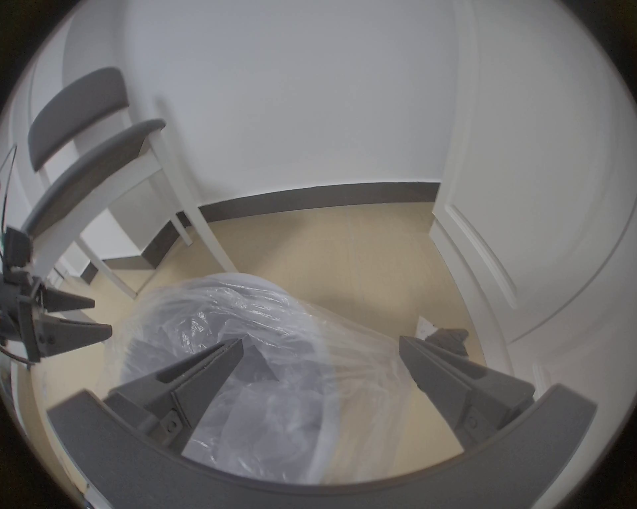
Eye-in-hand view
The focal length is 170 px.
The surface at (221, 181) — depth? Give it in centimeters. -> 59.7
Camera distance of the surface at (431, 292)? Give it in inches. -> 15.0
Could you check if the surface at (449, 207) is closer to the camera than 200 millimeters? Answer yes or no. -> no
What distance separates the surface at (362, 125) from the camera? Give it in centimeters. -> 46.2
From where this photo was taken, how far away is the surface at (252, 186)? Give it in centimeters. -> 62.3
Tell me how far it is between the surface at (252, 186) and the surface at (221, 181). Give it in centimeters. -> 13.2
